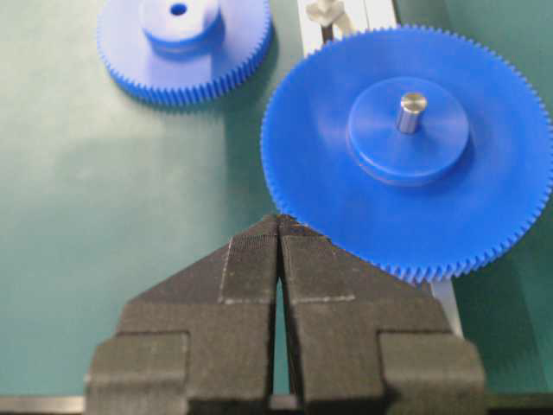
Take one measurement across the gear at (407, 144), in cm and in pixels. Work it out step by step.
Actual span ≈ 14.5 cm
Edges: (285, 80), (539, 213)
Apparent span = √((539 - 285)² + (213 - 80)²) = 287 px
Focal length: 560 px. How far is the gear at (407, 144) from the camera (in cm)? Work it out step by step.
Depth = focal length × actual span / apparent span = 560 × 14.5 / 287 = 28.3 cm
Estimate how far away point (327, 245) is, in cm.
12.3
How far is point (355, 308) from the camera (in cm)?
9.1
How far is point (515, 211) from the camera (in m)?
0.266
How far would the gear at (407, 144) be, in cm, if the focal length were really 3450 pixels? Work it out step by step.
Depth = focal length × actual span / apparent span = 3450 × 14.5 / 287 = 174.3 cm
